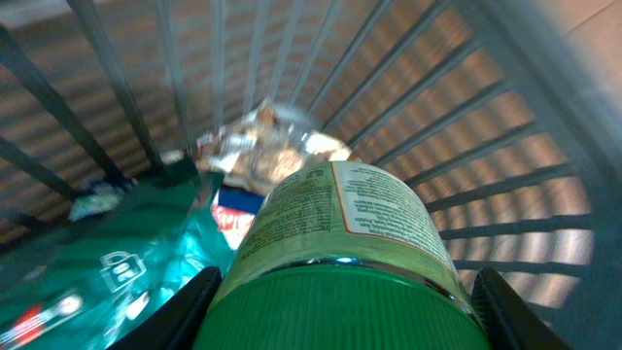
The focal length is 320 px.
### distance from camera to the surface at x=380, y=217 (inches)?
approx. 3.2in

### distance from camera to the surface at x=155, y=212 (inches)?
approx. 9.4in

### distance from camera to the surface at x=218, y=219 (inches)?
approx. 9.6in

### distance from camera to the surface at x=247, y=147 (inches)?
approx. 11.4in

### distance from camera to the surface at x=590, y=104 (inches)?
approx. 7.1in

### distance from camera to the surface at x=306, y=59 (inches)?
approx. 12.0in

